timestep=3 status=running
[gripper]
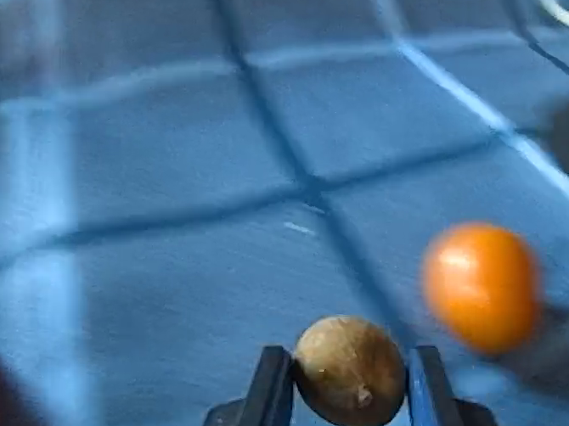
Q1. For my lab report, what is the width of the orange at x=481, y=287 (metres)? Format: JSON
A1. {"answer_m": 0.037}

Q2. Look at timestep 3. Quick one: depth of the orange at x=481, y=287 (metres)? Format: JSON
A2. {"answer_m": 0.146}

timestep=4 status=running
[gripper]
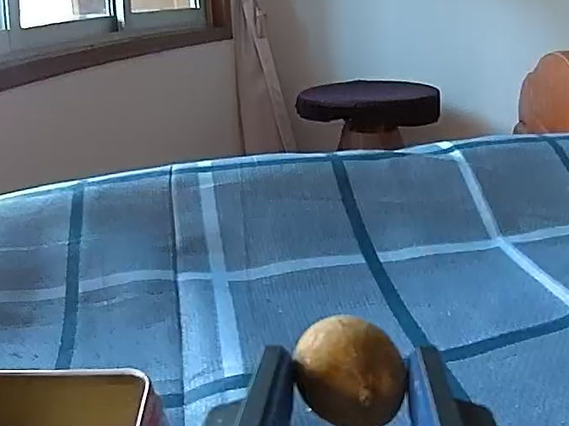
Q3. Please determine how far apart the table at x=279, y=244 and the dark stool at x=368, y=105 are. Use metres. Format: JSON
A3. {"answer_m": 1.704}

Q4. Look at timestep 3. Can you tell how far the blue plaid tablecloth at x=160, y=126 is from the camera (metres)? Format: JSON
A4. {"answer_m": 0.234}

